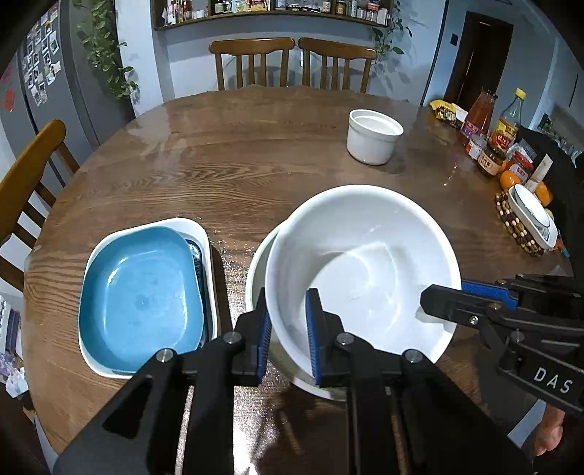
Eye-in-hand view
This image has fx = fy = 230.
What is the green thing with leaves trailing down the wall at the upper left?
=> It is a trailing plant.
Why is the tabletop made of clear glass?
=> The tabletop isn't clear glass; it has a brown wood-grain surface.
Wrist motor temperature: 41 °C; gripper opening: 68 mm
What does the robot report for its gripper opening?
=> The gripper opening is reported as 68 mm.
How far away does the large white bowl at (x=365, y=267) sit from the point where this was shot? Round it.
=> Approximately 15 centimetres.
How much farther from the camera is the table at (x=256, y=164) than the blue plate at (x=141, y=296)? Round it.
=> Approximately 13 centimetres.
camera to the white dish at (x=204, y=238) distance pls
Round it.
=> Approximately 19 centimetres.
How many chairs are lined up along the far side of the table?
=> There are two chairs along the far side.
